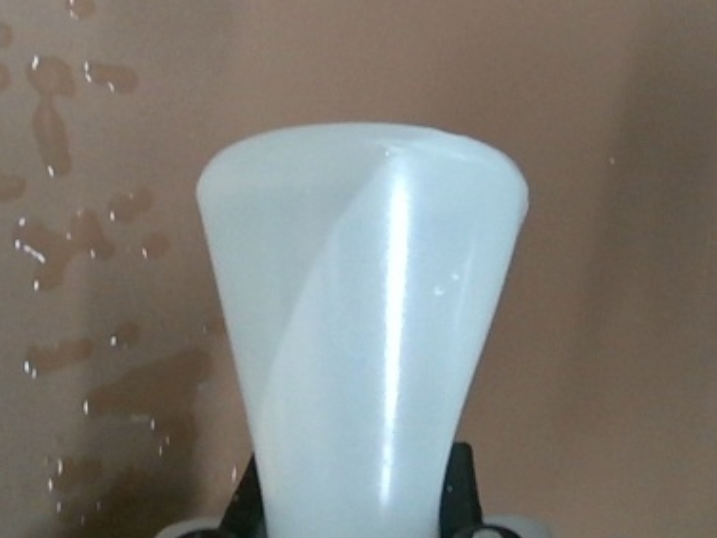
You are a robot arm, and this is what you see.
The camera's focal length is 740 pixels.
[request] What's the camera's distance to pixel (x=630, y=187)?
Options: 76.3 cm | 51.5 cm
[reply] 51.5 cm
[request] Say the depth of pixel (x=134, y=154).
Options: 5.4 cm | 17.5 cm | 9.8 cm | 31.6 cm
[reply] 31.6 cm
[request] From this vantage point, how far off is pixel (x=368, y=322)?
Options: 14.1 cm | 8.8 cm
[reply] 14.1 cm
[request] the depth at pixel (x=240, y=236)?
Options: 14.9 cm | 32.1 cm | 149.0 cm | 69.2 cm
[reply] 14.9 cm
